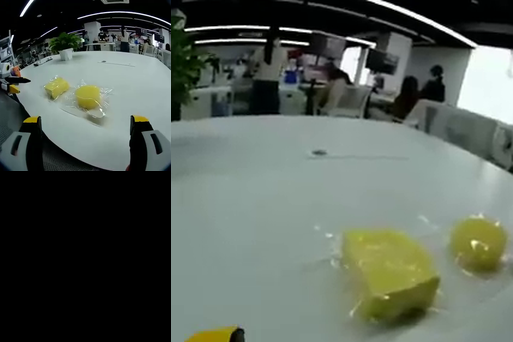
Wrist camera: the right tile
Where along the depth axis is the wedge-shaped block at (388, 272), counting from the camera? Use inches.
Maybe 7.8 inches.
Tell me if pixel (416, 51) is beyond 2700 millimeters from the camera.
Yes
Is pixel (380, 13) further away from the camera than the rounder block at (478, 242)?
Yes
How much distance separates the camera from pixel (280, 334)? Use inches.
Around 6.7 inches.
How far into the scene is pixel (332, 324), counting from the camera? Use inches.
I'd say 7.3 inches.
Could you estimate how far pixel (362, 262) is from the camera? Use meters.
Pixel (362, 262) sits about 0.209 meters away.
